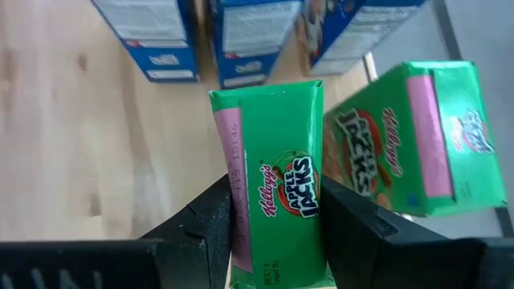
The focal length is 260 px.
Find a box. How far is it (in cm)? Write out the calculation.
Pixel: (409, 152)
Edge pixels: (396, 67), (419, 215)
Apparent size = √((419 - 396)² + (215 - 67)²) = 150 px
True size ≈ 7.0 cm
Depth = focal length · true size / apparent size = 260 · 7.0 / 150 = 12.1 cm
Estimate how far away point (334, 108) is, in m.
0.19
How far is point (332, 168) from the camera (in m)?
0.20
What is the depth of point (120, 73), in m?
0.27
